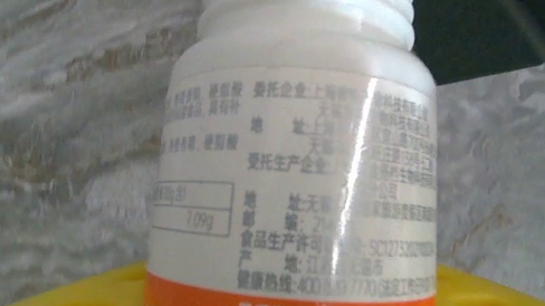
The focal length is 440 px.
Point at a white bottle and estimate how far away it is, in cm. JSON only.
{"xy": [302, 171], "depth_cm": 5.3}
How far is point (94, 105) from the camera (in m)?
0.327
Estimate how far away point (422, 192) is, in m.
0.061
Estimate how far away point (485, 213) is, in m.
0.303
